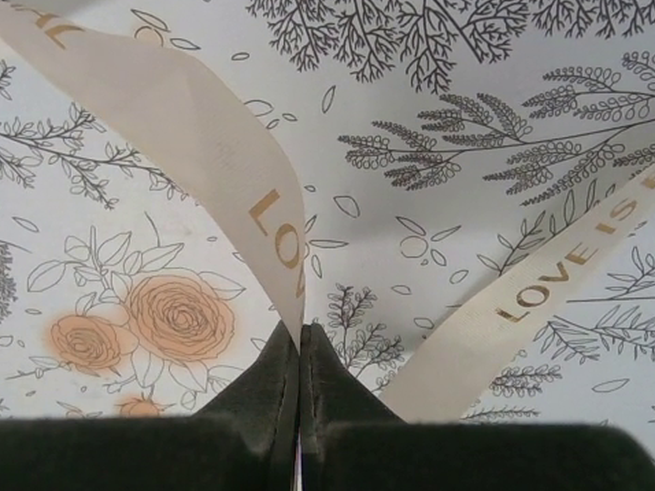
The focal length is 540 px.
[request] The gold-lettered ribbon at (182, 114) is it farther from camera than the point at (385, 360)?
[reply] No.
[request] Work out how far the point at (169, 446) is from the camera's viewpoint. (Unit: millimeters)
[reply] ~33 millimeters.
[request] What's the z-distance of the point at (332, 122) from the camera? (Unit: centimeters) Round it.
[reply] ~15 centimeters.
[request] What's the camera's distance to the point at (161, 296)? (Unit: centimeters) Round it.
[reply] ~18 centimeters.
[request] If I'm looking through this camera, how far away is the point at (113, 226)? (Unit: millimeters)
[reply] ~171 millimeters.
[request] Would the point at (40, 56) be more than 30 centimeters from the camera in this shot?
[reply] No.
